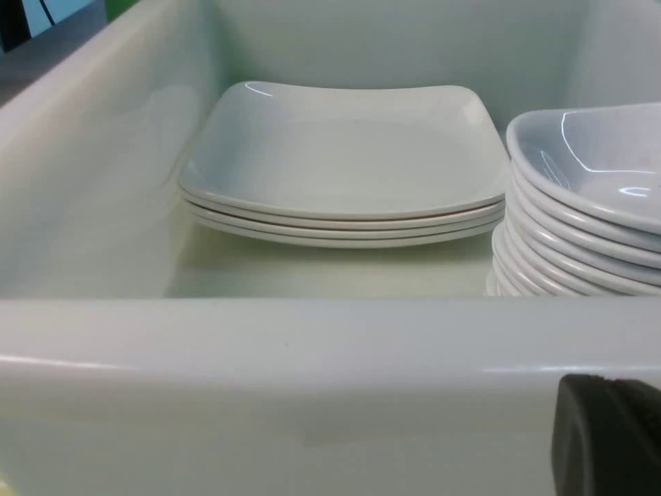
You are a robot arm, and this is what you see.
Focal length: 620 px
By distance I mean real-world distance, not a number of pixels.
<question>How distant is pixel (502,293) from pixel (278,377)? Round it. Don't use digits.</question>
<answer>Seventeen centimetres.</answer>
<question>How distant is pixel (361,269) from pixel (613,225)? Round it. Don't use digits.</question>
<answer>Twenty-one centimetres.</answer>
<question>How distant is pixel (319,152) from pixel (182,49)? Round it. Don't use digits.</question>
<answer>Thirteen centimetres.</answer>
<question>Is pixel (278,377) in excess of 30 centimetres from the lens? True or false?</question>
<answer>False.</answer>
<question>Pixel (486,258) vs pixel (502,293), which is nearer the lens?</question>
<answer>Pixel (502,293).</answer>
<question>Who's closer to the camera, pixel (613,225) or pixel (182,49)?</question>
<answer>Pixel (613,225).</answer>
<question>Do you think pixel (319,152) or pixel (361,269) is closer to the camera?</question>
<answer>Pixel (361,269).</answer>
